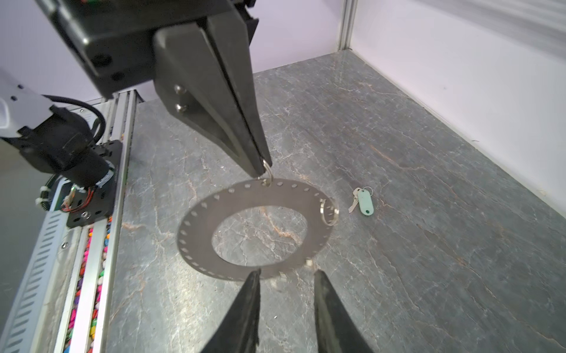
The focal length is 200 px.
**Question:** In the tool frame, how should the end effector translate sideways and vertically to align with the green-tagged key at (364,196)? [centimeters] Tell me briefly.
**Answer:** It's 14.2 cm right and 10.9 cm down.

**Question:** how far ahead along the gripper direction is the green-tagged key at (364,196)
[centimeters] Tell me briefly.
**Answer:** Roughly 24.1 cm.

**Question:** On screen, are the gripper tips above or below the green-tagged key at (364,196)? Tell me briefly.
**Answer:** The gripper tips appear below the green-tagged key at (364,196) in the frame.

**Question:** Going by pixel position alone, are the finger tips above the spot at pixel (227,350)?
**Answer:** Yes.

